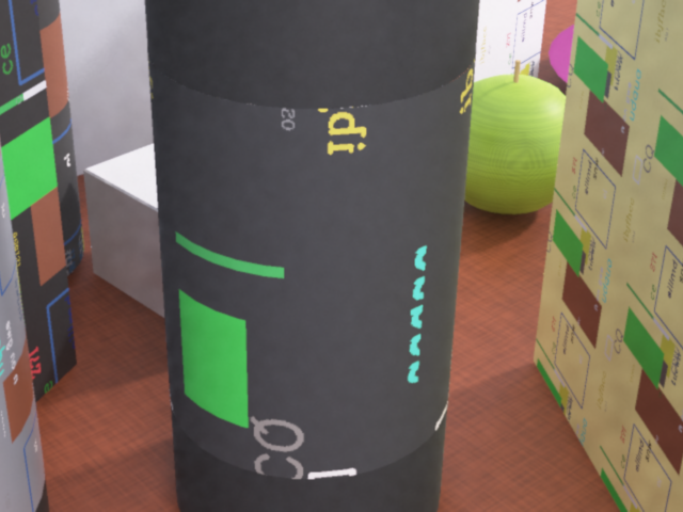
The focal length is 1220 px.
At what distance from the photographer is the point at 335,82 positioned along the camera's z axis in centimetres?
28.8

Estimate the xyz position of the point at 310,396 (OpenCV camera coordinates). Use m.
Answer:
(-0.009, 0.038, 0.334)

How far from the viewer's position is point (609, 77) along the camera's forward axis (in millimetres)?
377

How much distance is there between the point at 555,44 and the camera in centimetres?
70.2

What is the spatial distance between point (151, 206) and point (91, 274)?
6.7 centimetres

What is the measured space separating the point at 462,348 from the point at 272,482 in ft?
0.478

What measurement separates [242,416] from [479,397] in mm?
134

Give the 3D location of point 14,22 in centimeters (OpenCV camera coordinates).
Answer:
(-10.3, -7.3, 38.0)

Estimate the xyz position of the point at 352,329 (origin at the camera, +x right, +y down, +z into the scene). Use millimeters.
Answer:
(3, 19, 324)

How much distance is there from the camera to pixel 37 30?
0.392 m

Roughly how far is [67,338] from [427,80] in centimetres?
20.9

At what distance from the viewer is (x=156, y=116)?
0.321 metres

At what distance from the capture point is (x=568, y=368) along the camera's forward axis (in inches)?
17.06

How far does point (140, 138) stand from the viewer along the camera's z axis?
613 millimetres

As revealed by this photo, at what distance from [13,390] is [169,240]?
59mm

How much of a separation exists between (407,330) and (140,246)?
180 millimetres

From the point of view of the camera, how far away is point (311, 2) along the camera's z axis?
0.277 metres

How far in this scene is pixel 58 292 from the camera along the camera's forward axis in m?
0.438
